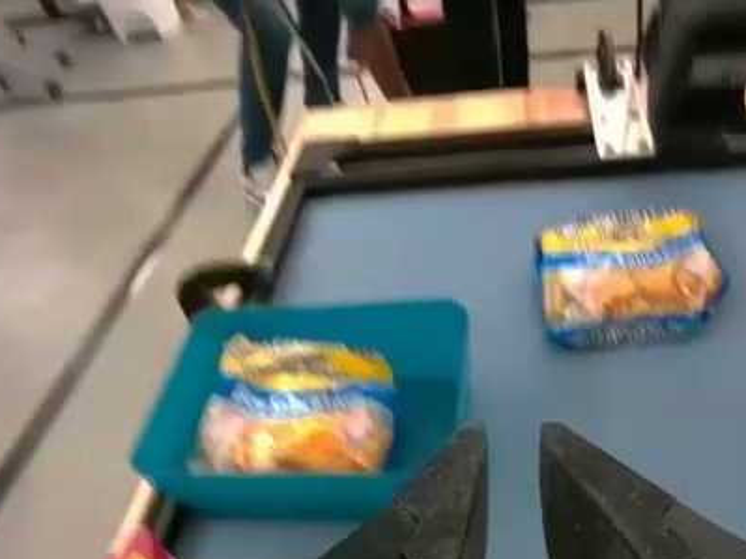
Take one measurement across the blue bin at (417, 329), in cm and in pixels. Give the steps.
True size ≈ 13.1 cm
Edge pixels: (300, 309), (300, 518)
Size in pixels = 518 - 309 = 209 px
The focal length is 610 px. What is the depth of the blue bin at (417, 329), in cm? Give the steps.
Depth = focal length · true size / size in pixels = 610 · 13.1 / 209 = 38.2 cm
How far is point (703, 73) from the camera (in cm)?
21.4
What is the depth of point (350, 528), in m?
0.358
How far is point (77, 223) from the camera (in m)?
2.176
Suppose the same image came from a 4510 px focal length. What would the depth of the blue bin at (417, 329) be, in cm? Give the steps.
Depth = focal length · true size / size in pixels = 4510 · 13.1 / 209 = 282.7 cm
